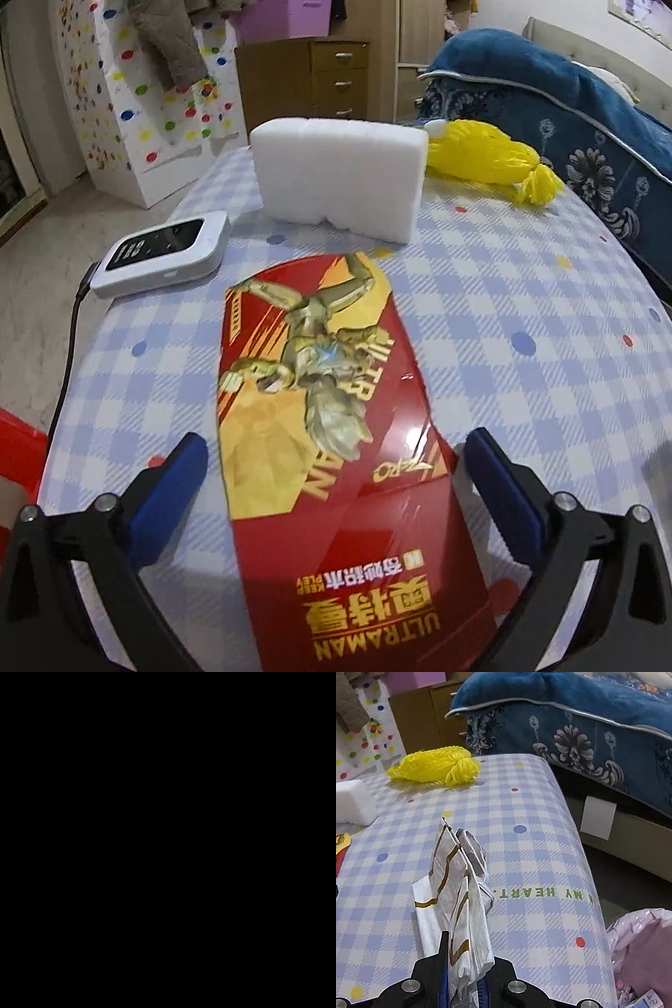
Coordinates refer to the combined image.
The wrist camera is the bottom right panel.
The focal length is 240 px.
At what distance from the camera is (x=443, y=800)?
1.118ft

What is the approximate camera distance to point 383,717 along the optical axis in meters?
1.376

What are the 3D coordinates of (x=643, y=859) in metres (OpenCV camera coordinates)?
(0.384, 0.033, 0.573)

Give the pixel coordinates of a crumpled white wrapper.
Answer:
(460, 898)

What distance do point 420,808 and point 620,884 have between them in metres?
0.669

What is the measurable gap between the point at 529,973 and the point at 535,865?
0.105 m

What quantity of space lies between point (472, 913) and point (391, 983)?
11.1cm

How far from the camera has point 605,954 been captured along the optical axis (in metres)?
0.170

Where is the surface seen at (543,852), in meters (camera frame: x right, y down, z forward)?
(0.040, 0.011, 0.243)

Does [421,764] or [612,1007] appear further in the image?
[421,764]

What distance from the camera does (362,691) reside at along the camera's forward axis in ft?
3.801

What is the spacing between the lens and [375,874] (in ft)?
0.760

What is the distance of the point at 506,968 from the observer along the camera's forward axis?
0.269ft

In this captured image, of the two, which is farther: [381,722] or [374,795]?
[381,722]

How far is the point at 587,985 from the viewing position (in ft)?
0.461

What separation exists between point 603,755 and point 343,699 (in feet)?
4.344

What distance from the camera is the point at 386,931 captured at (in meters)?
0.176

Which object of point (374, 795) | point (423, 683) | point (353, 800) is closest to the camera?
point (353, 800)
